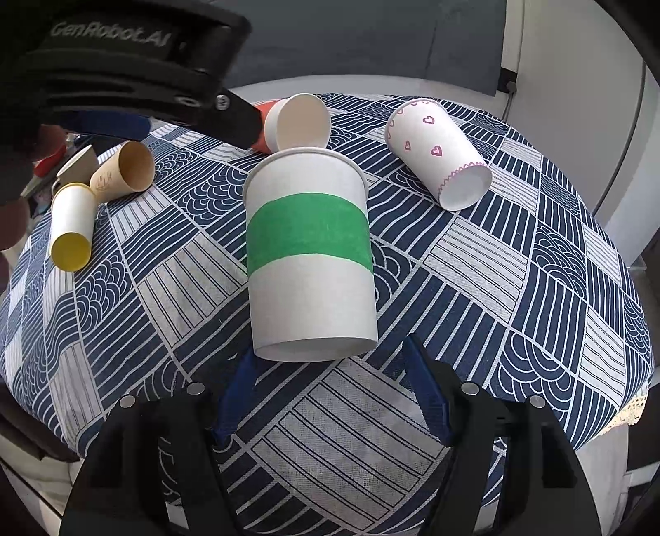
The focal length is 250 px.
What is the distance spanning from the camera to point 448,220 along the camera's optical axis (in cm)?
18.6

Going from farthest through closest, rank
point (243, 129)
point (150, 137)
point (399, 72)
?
1. point (399, 72)
2. point (150, 137)
3. point (243, 129)

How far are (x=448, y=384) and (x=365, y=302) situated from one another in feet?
0.149

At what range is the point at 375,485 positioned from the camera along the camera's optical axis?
85 millimetres

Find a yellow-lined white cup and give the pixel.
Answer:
[70,223]

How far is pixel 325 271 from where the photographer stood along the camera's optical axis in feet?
0.308

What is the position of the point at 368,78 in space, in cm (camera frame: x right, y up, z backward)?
(11.1, 54.6, -54.6)

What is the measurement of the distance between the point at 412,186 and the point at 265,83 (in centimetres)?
62.5

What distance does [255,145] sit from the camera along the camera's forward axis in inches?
9.15

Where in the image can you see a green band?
(309, 225)

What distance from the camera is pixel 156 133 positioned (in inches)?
15.42

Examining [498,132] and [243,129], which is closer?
[243,129]

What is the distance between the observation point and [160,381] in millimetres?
117

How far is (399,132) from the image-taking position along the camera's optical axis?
192mm

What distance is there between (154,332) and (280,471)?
0.117 m

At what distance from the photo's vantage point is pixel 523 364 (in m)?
0.112

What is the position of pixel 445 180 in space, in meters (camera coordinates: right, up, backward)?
(0.085, 0.068, -0.162)

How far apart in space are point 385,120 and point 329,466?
39.6 cm

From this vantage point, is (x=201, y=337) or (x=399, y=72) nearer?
(x=201, y=337)
